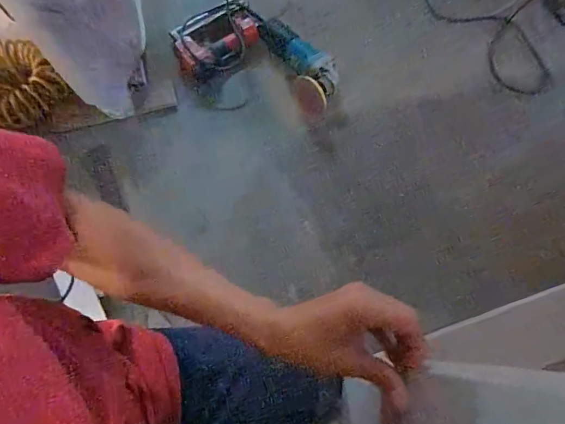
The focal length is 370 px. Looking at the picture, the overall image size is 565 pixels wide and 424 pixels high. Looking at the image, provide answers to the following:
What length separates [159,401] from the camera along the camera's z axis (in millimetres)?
432

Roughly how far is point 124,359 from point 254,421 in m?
0.195

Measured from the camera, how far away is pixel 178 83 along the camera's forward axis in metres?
0.902

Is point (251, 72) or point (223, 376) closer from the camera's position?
point (223, 376)

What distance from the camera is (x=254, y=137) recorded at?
944 millimetres

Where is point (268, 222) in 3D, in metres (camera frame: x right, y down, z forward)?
(-0.037, 0.027, 1.007)

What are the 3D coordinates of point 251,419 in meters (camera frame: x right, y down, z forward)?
(-0.041, 0.276, 0.496)

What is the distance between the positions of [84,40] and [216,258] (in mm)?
594

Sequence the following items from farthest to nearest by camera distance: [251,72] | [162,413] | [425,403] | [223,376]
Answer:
[251,72] > [425,403] > [223,376] > [162,413]

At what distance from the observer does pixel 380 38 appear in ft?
3.096

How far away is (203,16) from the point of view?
89.0 centimetres

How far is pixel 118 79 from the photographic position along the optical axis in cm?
92.0

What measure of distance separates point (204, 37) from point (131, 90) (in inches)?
8.77

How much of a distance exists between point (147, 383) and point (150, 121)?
67.2cm

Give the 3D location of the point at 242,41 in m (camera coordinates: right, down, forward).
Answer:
(-0.096, -0.410, 0.899)

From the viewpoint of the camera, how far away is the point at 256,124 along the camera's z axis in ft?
3.022

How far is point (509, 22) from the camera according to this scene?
0.948 m

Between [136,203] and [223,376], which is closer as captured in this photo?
[223,376]

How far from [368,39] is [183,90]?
482 mm

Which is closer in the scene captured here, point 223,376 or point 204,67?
point 223,376

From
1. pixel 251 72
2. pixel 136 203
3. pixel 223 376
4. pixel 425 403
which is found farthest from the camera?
pixel 136 203

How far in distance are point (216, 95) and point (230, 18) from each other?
18.1 cm

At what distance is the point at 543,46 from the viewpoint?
0.965 meters
